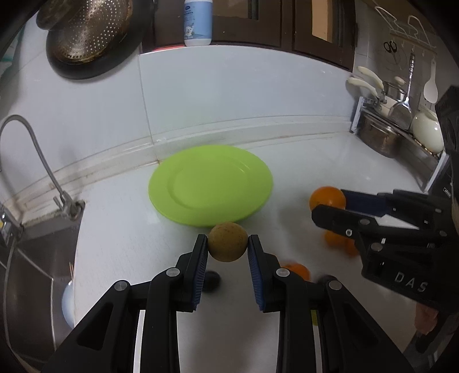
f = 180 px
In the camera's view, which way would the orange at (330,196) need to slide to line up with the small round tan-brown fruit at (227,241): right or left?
left
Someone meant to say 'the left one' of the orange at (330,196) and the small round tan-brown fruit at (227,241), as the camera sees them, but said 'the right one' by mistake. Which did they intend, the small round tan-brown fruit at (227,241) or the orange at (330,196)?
the small round tan-brown fruit
